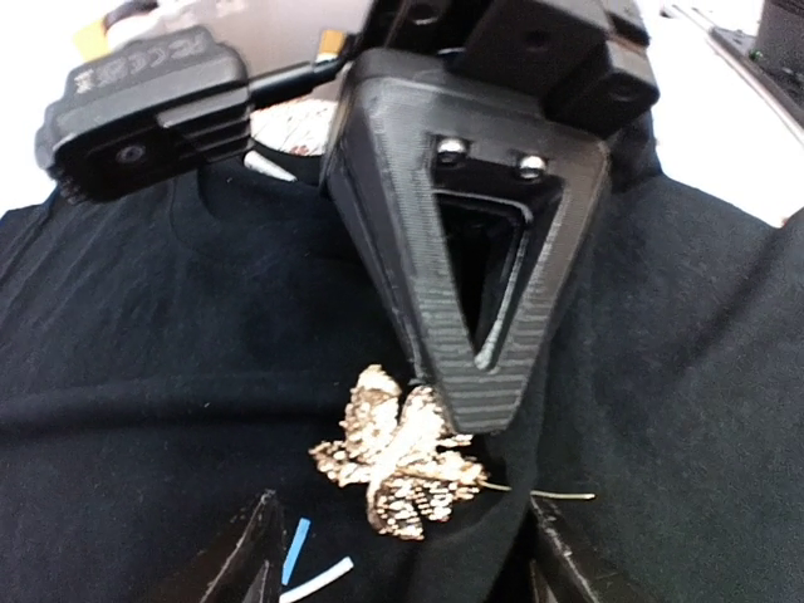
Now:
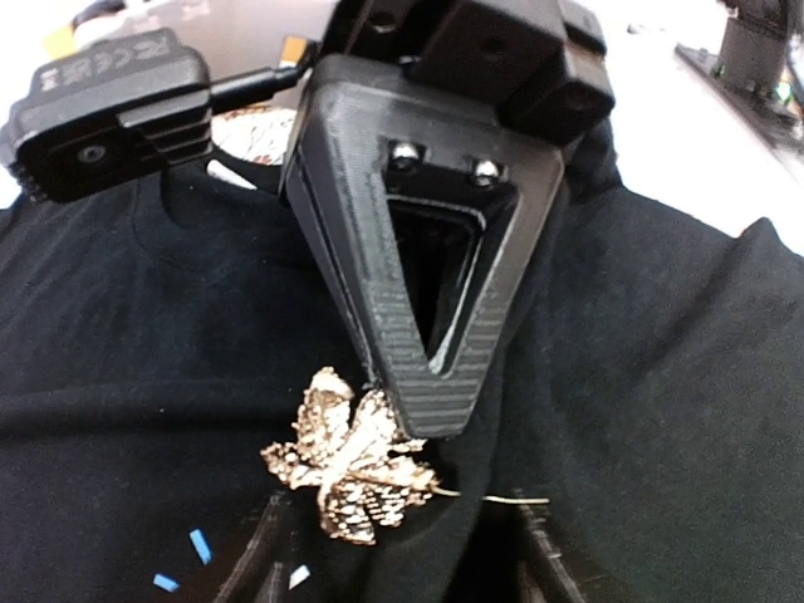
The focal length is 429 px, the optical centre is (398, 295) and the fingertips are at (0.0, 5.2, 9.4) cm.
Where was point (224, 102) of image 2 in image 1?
[262, 98]
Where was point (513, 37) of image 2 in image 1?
[556, 29]
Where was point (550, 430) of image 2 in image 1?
[592, 424]
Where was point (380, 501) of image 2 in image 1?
[428, 496]
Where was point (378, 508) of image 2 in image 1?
[426, 503]
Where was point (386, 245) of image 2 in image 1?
[433, 242]
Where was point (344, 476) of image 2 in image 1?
[393, 472]
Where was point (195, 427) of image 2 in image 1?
[240, 421]
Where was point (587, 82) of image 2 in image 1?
[630, 73]
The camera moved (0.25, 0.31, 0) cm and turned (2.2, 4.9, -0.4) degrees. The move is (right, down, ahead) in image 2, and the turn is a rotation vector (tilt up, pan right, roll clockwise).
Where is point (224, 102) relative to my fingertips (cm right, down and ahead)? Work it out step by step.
Same point in image 1: (262, 98)
Lens distortion: too large to triangulate
Estimated depth ≈ 9.3 cm
Right of the camera ≈ -4.3 cm
Down from the camera ≈ -4.8 cm
From the fingertips = (right, down, depth) - fingertips = (-4.3, -4.8, 9.3) - (0.0, 5.2, 9.4) = (-4.3, -10.0, -0.1) cm
If I closed now, would that point be between the fingertips? no
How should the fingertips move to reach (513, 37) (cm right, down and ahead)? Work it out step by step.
Same point in image 1: (556, 29)
Lens distortion: too large to triangulate
Estimated depth ≈ 7.7 cm
Right of the camera ≈ 2.4 cm
Down from the camera ≈ -5.4 cm
From the fingertips = (right, down, depth) - fingertips = (2.4, -5.4, 7.7) - (0.0, 5.2, 9.4) = (2.4, -10.6, -1.7) cm
If I closed now, would that point be between the fingertips? no
